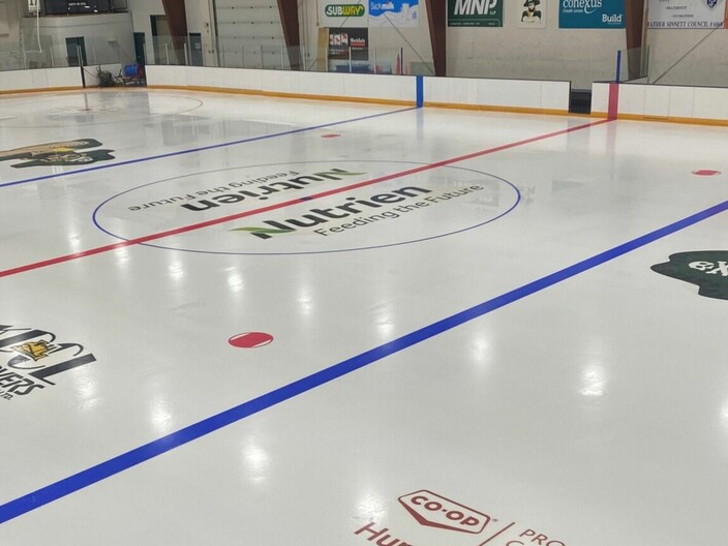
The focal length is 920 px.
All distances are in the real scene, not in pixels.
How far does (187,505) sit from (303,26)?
23144 mm

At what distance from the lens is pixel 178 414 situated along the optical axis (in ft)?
19.0

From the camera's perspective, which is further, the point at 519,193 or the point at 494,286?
the point at 519,193

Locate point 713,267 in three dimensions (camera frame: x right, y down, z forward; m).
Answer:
(3.17, -0.05, 8.50)

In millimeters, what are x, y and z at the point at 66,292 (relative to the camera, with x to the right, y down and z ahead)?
(-2732, 176, 8296)

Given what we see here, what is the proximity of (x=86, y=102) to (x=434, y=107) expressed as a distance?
9736 millimetres

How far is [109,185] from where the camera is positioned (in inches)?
517

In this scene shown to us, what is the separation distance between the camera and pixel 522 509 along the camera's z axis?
4643mm

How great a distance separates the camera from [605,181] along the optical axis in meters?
12.3

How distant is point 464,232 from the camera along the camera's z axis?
994 centimetres

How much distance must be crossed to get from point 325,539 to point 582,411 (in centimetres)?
205

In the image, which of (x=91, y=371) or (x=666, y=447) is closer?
(x=666, y=447)

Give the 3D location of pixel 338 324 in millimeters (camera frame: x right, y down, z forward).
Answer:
(-203, 408, 7308)

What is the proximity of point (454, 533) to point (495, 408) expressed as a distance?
1415 millimetres

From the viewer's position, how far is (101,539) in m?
4.46

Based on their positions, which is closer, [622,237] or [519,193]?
[622,237]

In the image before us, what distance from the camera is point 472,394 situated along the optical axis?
5.98 m

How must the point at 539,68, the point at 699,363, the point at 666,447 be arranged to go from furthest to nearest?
1. the point at 539,68
2. the point at 699,363
3. the point at 666,447

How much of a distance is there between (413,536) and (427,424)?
120cm

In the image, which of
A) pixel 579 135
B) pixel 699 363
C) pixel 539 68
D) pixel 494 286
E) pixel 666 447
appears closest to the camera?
pixel 666 447

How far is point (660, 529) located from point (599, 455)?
75 centimetres

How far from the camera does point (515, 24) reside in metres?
21.5

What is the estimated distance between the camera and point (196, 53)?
1045 inches
